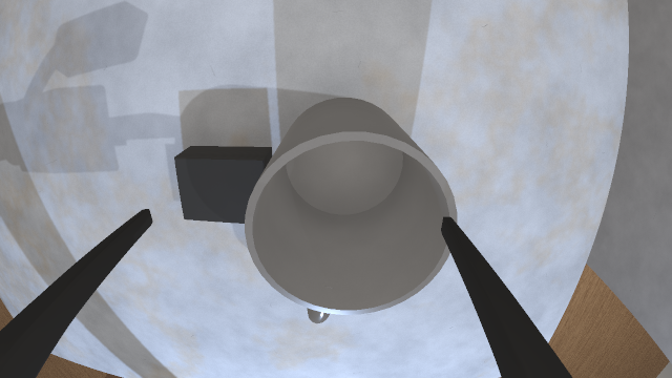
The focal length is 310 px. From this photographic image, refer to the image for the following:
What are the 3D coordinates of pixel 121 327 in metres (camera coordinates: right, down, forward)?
(-0.246, 0.158, 0.272)

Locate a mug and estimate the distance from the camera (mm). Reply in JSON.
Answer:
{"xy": [348, 212], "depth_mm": 208}

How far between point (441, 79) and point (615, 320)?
2.253m

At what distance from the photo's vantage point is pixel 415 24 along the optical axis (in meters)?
0.163

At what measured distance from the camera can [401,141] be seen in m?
0.098

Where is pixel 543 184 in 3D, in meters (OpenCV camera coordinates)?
(0.161, -0.004, 0.205)

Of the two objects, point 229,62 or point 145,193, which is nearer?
point 229,62

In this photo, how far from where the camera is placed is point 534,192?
208 millimetres

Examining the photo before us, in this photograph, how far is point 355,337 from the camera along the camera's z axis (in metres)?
0.265

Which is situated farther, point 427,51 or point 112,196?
point 112,196

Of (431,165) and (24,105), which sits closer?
(431,165)

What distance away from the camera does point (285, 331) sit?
0.262 metres

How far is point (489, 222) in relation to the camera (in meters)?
0.217

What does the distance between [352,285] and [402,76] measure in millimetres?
123

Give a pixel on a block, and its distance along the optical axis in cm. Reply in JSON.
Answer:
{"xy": [218, 181], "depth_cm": 17.5}

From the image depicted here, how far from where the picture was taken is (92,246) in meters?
0.227

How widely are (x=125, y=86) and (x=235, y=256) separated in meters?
0.151

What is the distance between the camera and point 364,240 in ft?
0.576

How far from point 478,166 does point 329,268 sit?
12.5 centimetres
